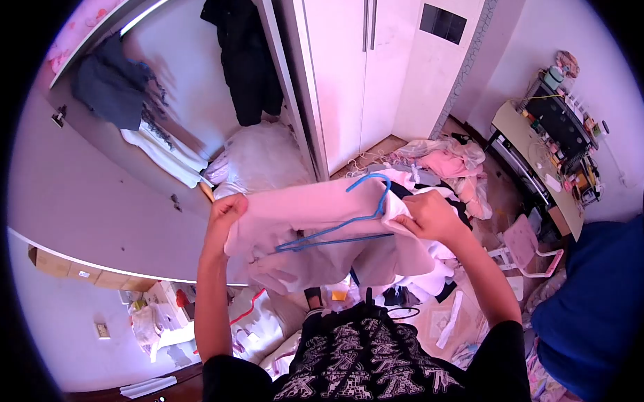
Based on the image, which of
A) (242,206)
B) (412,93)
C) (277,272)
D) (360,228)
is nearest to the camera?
(242,206)

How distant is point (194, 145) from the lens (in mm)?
1268

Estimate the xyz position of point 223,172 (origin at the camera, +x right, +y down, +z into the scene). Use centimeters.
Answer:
(-71.5, -20.7, 142.3)

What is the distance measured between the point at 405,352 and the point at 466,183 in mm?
1657

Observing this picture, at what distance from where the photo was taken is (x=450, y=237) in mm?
321

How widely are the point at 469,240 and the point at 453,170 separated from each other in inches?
59.78

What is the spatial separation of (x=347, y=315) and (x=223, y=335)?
306 millimetres

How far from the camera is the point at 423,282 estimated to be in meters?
1.299

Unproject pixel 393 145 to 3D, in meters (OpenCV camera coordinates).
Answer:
(0.705, -0.563, 2.000)

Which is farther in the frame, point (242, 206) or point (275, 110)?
point (275, 110)

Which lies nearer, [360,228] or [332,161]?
[360,228]

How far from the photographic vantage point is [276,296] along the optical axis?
136.0 cm

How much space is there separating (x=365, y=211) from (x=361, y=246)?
0.204m

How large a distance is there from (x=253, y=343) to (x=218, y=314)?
1.064 m

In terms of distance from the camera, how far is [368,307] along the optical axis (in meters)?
0.475

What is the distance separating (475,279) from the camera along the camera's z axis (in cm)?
31.1

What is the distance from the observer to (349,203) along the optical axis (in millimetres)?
360

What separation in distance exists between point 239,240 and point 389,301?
1.414 meters

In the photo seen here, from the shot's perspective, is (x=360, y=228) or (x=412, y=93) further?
(x=412, y=93)

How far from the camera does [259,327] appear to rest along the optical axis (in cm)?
111.8

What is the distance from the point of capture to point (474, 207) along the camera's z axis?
1.477 metres

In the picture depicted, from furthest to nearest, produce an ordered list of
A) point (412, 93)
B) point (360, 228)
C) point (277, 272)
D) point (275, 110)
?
point (412, 93) > point (275, 110) > point (277, 272) > point (360, 228)

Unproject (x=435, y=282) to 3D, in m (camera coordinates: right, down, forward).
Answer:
(0.818, 0.584, 1.311)
